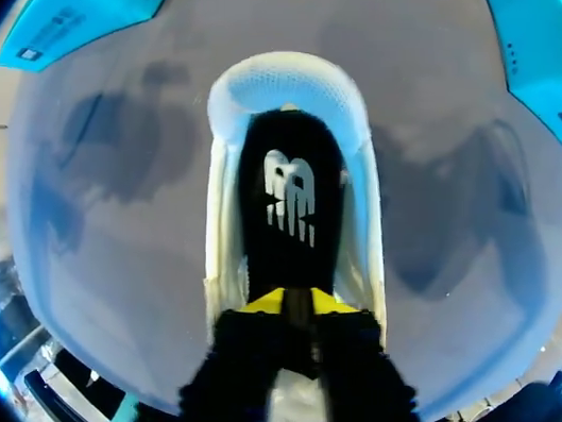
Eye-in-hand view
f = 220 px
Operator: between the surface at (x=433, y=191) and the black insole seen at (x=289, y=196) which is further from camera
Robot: The surface at (x=433, y=191).
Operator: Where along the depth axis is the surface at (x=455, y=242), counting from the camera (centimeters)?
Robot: 16.8 cm.
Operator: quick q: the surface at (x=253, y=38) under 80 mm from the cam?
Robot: No.
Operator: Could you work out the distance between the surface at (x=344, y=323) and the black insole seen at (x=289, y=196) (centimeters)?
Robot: 7.7 cm.
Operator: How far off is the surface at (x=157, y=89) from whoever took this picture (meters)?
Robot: 0.160 m.
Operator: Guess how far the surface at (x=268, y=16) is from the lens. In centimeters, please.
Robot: 14.0 cm.
